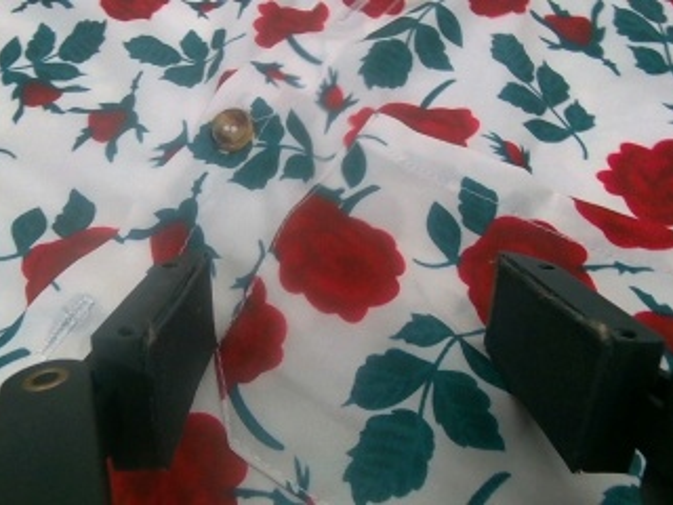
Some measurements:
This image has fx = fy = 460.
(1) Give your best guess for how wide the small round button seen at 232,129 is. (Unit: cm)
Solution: ~1.3 centimeters
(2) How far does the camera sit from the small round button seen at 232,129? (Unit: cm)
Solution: ~14.7 centimeters
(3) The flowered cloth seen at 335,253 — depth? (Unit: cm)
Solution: ~13.3 centimeters
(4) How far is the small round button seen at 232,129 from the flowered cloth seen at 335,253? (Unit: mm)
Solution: ~53 millimeters
